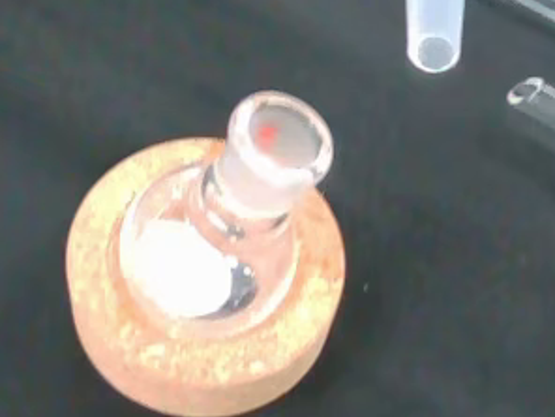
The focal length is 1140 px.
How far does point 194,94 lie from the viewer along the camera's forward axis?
0.395 meters

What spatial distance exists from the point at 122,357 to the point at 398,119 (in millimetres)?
142

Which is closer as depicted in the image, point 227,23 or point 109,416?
point 109,416

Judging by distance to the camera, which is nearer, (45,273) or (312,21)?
(45,273)

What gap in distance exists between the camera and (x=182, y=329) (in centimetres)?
30.7

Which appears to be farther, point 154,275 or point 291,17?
point 291,17

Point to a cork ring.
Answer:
[222, 374]

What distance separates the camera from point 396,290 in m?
0.368

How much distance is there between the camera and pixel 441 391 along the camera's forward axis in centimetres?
35.3

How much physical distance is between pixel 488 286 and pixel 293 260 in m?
0.086

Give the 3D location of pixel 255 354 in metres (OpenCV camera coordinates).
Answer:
(-0.006, 0.040, 0.313)

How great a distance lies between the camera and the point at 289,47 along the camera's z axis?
0.409 meters

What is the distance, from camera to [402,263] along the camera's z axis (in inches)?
14.69

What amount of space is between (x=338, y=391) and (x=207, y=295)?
0.068 m

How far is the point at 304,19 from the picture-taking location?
41.6 cm

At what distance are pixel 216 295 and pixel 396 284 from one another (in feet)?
0.278

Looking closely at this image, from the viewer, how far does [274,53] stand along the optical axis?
0.407 metres

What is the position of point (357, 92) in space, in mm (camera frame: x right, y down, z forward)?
(28, -40, 403)
